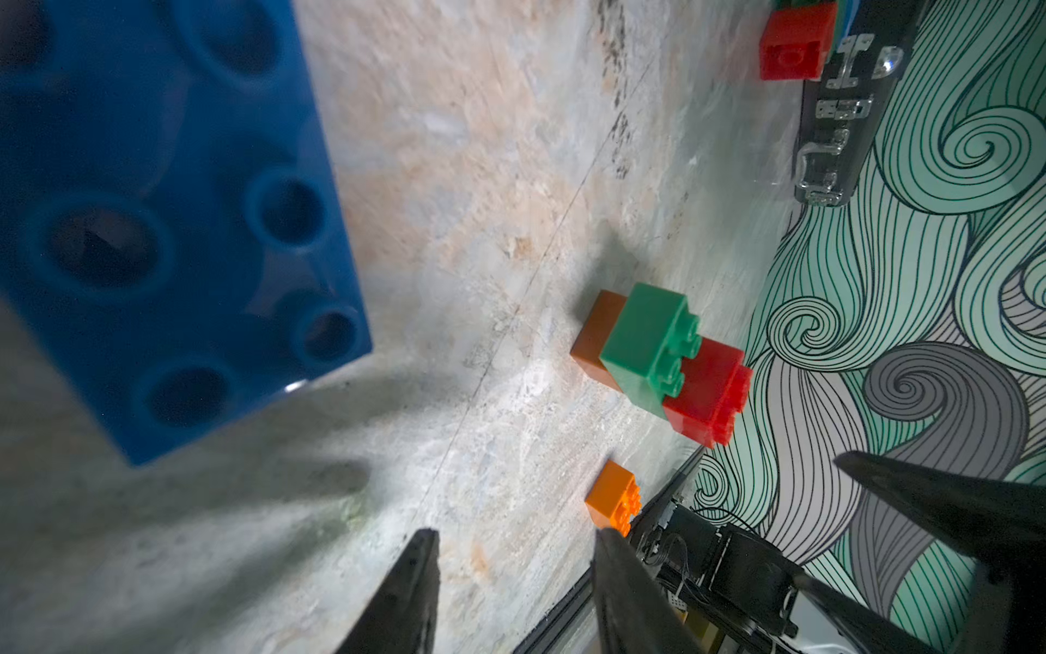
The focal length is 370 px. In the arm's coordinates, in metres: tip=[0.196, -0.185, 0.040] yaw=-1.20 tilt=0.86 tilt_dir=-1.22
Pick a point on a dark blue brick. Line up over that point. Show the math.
Dark blue brick: at (170, 227)
Where the gripper would land: (436, 472)
Offset right in the picture: about -0.040 m
Offset up in the picture: about 0.081 m
Picture right, in the arm's axes = (cos(yaw), sin(yaw)) = (cos(-1.20), sin(-1.20)) = (0.362, -0.932)
Picture up, in the arm's axes = (-sin(yaw), cos(yaw)) = (0.932, 0.362)
Move = offset right * picture right + offset up * picture up = -0.040 * (0.362, -0.932) + 0.081 * (0.932, 0.362) = (0.061, 0.067) m
New position = tip + move = (0.196, -0.185) + (0.061, 0.067) = (0.257, -0.118) m
Distance to move = sqrt(0.061^2 + 0.067^2) = 0.091 m
Lined up before moving (within 0.02 m)? 0.091 >= 0.02, so no
